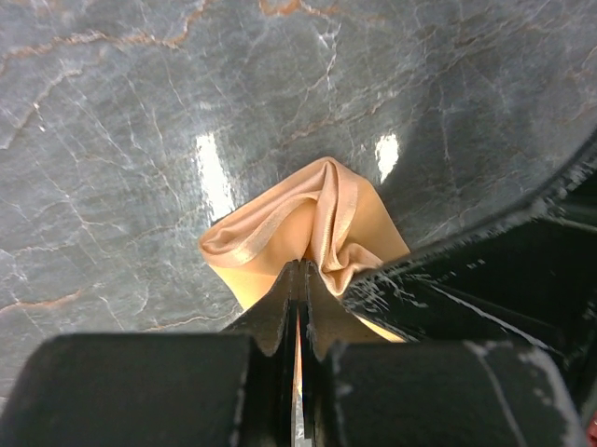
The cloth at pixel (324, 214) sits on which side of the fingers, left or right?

Going by the photo, right.

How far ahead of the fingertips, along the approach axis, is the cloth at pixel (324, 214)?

2.2 cm in the pointing direction.

